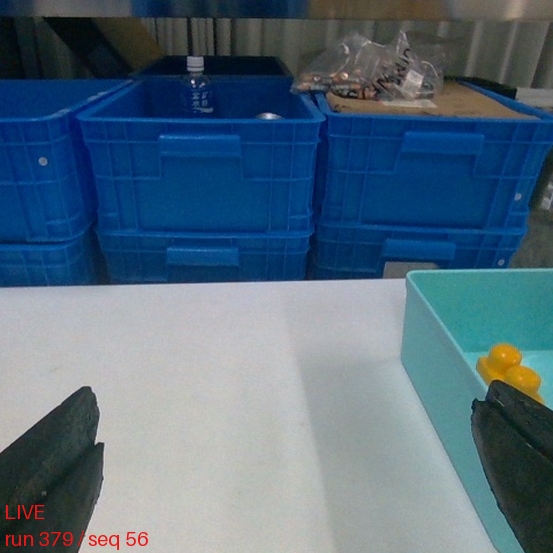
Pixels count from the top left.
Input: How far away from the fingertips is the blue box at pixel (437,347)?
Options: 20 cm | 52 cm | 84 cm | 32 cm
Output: 32 cm
